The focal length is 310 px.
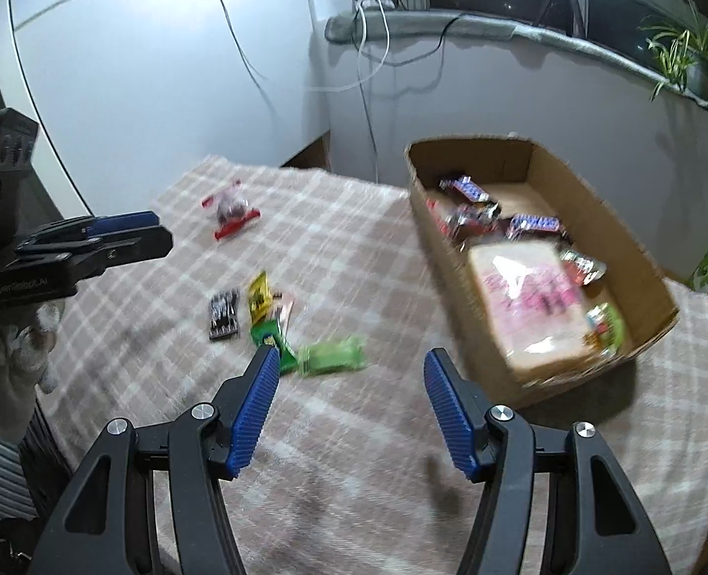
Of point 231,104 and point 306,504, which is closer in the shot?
point 306,504

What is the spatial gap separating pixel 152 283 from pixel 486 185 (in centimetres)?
39.2

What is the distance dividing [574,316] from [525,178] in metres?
0.22

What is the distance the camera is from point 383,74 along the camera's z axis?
0.57 metres

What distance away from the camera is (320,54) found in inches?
23.01

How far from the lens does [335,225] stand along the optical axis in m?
0.30

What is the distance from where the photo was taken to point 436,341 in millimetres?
213

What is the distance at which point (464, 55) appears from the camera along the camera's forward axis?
0.45 meters

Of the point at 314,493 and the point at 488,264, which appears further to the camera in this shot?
the point at 488,264

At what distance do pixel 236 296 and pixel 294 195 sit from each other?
5.76 inches

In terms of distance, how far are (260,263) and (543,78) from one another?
599 millimetres

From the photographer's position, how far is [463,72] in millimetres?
478

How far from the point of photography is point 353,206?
319 mm

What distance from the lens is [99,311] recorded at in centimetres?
26.2

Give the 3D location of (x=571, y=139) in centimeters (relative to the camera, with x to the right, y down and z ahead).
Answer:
(44.7, -29.5, 44.9)

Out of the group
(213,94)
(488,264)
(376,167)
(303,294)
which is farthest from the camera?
(376,167)

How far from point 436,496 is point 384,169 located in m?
0.77

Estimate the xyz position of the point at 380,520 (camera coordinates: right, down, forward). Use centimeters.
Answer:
(1.6, 13.6, 14.0)

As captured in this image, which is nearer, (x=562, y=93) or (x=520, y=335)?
(x=520, y=335)

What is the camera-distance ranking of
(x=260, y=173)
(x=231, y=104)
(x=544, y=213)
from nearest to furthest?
(x=544, y=213) < (x=260, y=173) < (x=231, y=104)

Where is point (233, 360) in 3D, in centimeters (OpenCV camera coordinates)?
(-9.3, 5.7, 21.8)

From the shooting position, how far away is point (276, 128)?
1.947 feet

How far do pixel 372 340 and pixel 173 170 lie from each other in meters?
0.44
